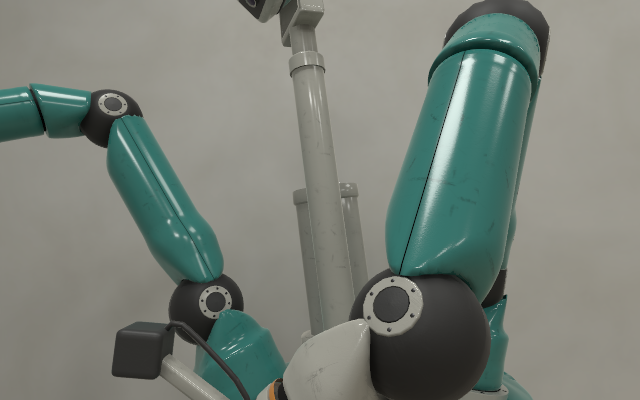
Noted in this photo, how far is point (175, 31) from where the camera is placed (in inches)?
47.78

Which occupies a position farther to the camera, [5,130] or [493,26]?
[5,130]

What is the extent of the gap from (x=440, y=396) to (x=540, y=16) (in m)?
0.32

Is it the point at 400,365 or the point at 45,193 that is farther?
the point at 45,193

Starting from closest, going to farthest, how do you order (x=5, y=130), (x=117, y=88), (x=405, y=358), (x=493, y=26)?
(x=405, y=358) < (x=493, y=26) < (x=5, y=130) < (x=117, y=88)

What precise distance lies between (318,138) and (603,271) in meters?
0.94

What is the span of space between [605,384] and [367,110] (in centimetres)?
96.3

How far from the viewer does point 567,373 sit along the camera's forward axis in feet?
3.43

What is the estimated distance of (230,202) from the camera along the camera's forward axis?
1142 mm

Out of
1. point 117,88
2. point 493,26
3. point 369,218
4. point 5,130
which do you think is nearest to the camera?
point 493,26

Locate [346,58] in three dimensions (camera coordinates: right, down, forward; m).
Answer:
(0.078, -0.418, 1.178)

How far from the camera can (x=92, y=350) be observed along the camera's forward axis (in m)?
1.11

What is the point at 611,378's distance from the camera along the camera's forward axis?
103.9cm

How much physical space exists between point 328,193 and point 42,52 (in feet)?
3.81

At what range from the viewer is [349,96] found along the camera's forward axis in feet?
3.82

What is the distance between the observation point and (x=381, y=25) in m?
1.19

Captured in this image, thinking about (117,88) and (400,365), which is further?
(117,88)

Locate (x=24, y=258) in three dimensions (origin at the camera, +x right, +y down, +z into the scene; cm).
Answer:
(-85.2, 16.9, 114.9)

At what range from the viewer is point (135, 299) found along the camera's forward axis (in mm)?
1120

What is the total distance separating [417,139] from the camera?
0.838 ft

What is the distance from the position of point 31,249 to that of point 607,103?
1.70m

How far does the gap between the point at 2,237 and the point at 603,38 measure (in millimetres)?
1834

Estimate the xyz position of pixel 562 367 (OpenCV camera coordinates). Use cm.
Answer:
(63.7, 44.0, 104.8)
